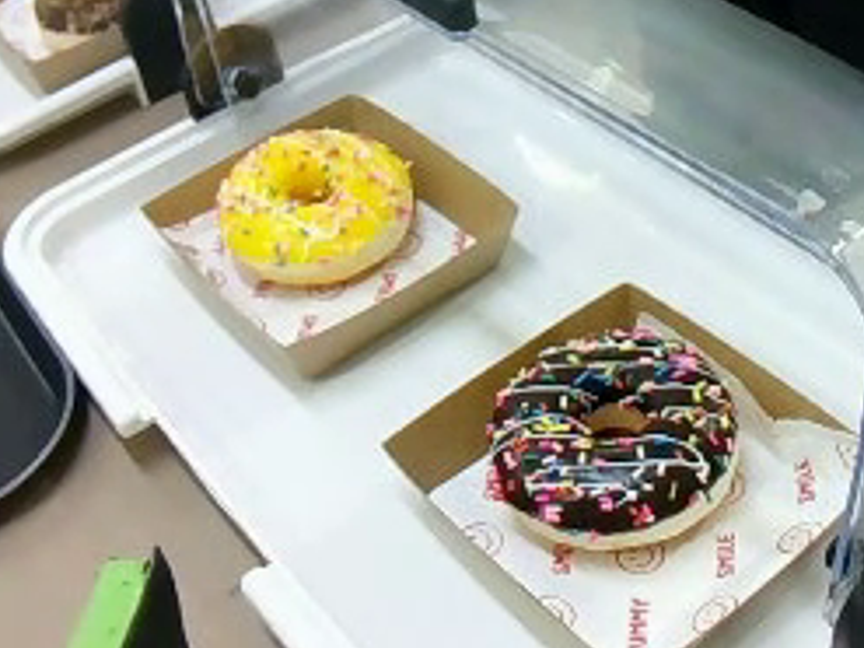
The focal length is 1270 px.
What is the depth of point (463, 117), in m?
0.68
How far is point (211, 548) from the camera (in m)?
0.47
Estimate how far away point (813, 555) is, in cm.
44.8
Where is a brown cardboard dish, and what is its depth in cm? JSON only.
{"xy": [445, 187], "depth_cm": 60.3}
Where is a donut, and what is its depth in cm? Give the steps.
Location: (610, 432)
Edge pixels: (491, 439), (736, 439)
Apparent span = 736 - 491 = 245 px
Physical span: about 9.0 cm
Depth = focal length * physical span / apparent span = 1270 * 9.0 / 245 = 46.7 cm
